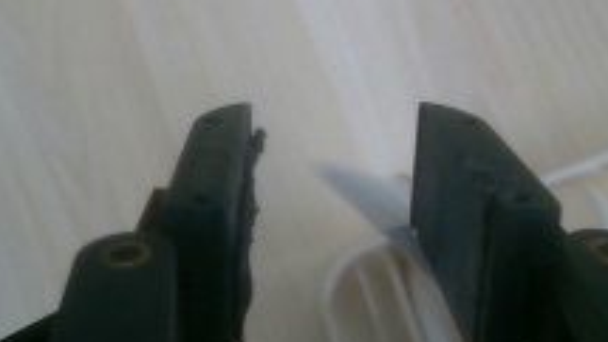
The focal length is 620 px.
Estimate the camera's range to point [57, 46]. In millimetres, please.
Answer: 286
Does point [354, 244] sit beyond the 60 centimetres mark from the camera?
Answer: no
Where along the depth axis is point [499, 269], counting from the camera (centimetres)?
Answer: 7.7
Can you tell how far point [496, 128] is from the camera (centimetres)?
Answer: 30.2
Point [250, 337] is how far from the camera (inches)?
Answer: 11.1
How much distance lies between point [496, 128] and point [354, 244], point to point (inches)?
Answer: 3.5
